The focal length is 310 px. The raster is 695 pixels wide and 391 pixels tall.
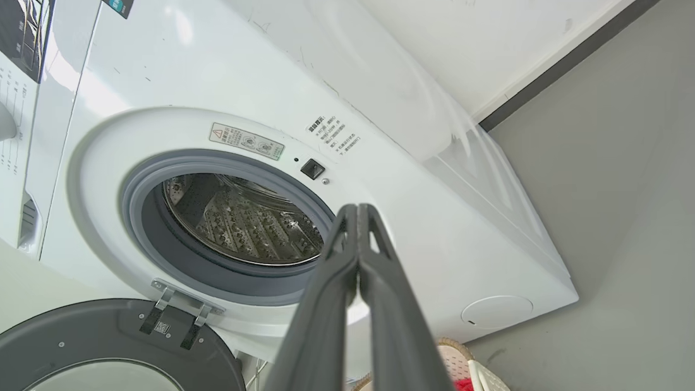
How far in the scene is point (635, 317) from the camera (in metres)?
0.423

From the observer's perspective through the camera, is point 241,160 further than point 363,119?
Yes

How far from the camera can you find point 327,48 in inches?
13.61

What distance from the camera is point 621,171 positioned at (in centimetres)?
55.3

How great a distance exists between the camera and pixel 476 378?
1.302ft

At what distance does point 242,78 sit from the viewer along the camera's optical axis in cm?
28.8

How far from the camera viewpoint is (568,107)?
0.737 metres

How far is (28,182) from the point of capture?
1.359ft

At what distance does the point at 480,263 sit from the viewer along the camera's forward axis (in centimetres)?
42.9

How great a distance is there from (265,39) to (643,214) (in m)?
0.617

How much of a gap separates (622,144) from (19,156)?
967 millimetres

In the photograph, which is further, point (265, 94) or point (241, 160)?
point (241, 160)

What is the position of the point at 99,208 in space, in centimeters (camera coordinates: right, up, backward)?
(-36.3, -1.9, -45.5)

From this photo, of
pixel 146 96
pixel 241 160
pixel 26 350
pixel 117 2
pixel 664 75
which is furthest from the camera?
pixel 664 75

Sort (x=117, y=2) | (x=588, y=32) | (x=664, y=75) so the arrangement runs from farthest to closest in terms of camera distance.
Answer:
(x=588, y=32) > (x=664, y=75) > (x=117, y=2)

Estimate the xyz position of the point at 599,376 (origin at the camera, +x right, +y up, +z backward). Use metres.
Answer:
(0.356, -0.257, -0.421)

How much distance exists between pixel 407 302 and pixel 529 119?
925mm

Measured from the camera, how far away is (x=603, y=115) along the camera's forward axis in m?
0.647

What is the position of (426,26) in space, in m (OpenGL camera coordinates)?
(0.198, 0.424, -0.776)

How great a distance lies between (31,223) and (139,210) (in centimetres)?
19.7

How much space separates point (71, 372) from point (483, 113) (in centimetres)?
105.1

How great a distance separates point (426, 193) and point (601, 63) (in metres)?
0.714

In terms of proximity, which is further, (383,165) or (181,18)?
(383,165)
